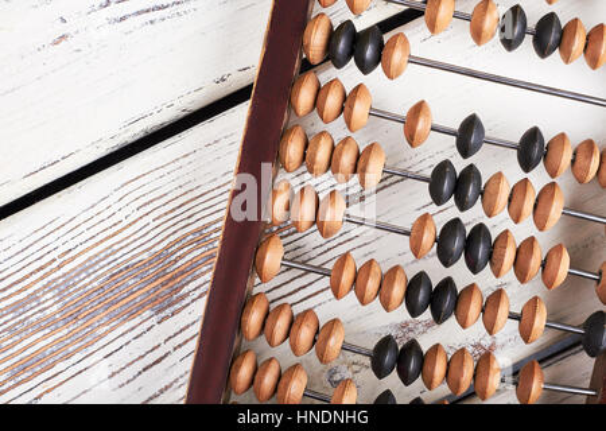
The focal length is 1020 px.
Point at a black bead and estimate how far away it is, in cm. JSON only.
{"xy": [451, 243], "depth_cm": 49.7}
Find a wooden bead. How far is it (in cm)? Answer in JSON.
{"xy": [268, 257], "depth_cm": 49.8}
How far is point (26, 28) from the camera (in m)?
0.544
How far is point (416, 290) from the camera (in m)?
0.504
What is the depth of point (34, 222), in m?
0.557
